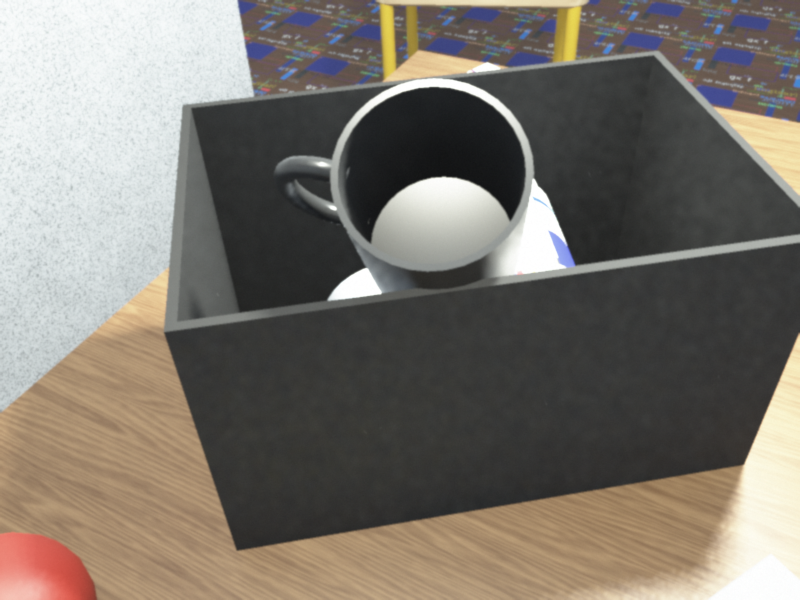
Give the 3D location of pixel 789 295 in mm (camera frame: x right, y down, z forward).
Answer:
(185, -2, 374)

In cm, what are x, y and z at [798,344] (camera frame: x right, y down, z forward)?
(27.3, 3.0, 53.9)

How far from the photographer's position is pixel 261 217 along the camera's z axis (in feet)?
1.73

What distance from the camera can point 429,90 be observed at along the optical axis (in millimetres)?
327

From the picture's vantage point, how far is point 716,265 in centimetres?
35.3

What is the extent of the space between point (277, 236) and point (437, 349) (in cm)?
21.9

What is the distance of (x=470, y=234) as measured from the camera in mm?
416

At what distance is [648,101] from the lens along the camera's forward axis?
514mm

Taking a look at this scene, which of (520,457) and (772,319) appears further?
(520,457)

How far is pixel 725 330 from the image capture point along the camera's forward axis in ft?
1.26

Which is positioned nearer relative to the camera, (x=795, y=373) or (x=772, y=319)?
(x=772, y=319)

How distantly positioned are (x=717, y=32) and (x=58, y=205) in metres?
2.23

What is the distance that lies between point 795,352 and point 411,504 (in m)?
0.29

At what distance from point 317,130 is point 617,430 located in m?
0.25

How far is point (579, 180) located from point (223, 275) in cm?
25.4

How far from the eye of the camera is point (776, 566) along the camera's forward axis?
14.53 inches

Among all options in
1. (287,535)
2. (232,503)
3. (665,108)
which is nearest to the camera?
(232,503)

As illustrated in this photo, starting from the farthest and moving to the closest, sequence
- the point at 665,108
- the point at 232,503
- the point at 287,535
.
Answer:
the point at 665,108
the point at 287,535
the point at 232,503

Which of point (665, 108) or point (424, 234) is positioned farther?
point (665, 108)

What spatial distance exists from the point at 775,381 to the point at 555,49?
5.734ft

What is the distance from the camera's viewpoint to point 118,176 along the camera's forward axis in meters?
0.92

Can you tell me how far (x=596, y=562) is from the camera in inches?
16.71

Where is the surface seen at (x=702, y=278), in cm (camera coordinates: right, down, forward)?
(13.7, -1.0, 35.7)
